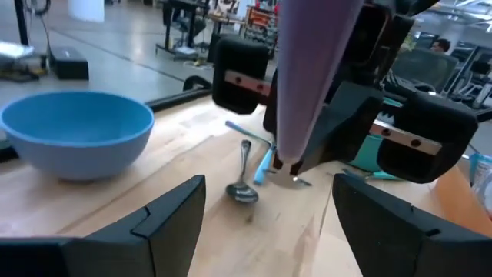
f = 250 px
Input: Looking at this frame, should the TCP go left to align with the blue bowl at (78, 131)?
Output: yes
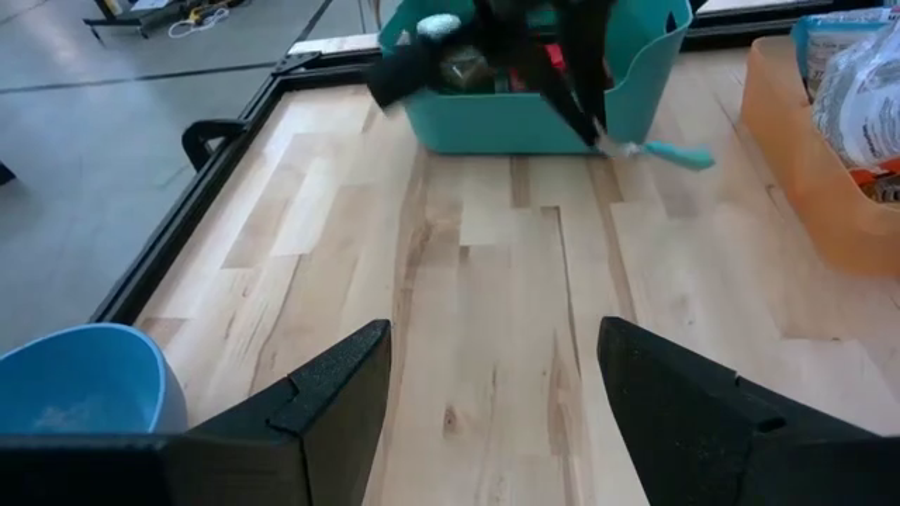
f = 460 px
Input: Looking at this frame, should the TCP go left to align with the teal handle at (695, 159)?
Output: no
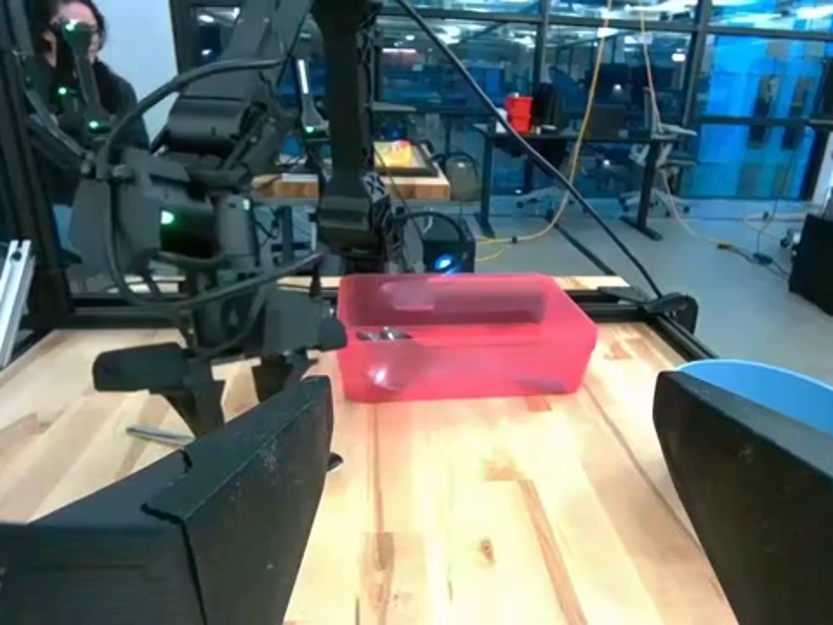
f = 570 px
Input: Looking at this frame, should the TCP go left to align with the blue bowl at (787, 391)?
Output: no
